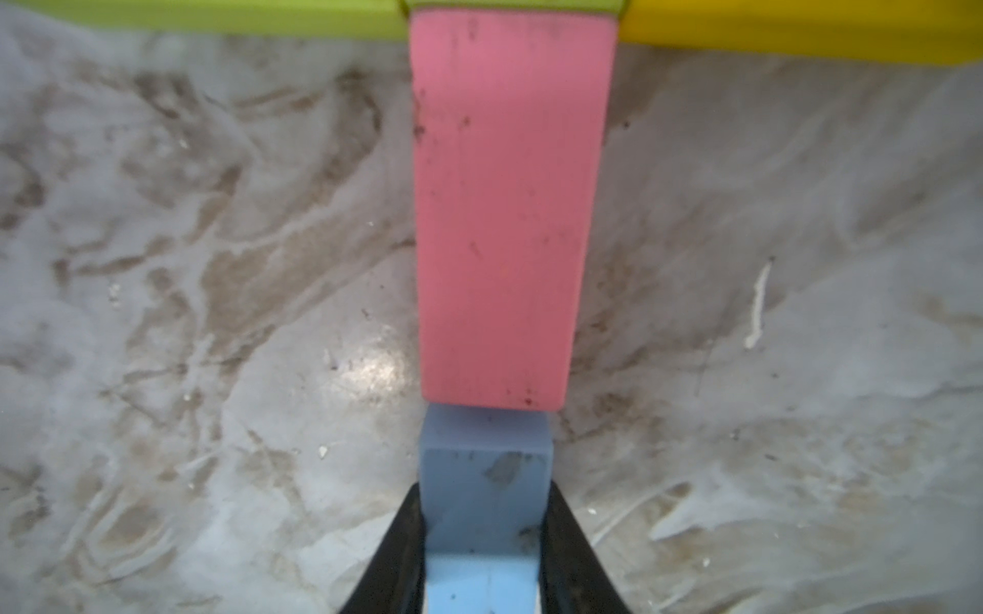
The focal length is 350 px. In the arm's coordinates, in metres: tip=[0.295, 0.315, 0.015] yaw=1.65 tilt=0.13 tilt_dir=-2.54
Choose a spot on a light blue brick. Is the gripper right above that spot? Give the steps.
Light blue brick: at (486, 478)
Going straight down, the gripper lands at: (486, 500)
Gap right in the picture ≈ 0.001 m
Gap up in the picture ≈ 0.022 m
Picture right, in the arm's axes = (cos(yaw), sin(yaw)) = (cos(1.65), sin(1.65)) = (-0.079, 0.997)
Picture up, in the arm's axes = (-sin(yaw), cos(yaw)) = (-0.997, -0.079)
Move = gap right · picture right + gap up · picture up = 0.001 · (-0.079, 0.997) + 0.022 · (-0.997, -0.079) = (-0.022, -0.001) m
Target = tip + move = (0.295, 0.315) + (-0.022, -0.001) = (0.273, 0.314) m
Length of the move = √((-0.022)² + (-0.001)²) = 0.022 m
Lined up (within 0.02 m)? 0.022 ≥ 0.02, so no
